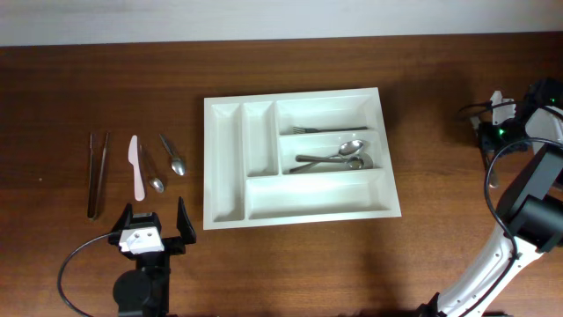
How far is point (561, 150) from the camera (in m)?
0.555
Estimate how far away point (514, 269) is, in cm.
60.0
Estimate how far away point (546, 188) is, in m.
0.550
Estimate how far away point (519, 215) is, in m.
0.563
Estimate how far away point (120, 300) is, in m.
0.587
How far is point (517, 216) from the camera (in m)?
0.565
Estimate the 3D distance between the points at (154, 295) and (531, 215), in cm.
56.0
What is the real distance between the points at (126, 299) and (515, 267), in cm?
57.8
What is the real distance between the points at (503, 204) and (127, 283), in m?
0.575
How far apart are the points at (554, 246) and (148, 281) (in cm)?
58.5
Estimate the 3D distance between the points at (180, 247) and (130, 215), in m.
0.127
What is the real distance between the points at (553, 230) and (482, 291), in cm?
14.6
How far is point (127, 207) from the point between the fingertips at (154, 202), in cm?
5.0
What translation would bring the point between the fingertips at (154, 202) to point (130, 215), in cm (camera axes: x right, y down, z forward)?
-4.4, 2.5, -0.4
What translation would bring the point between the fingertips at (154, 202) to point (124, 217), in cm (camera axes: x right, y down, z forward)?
-4.4, 2.4, -3.3
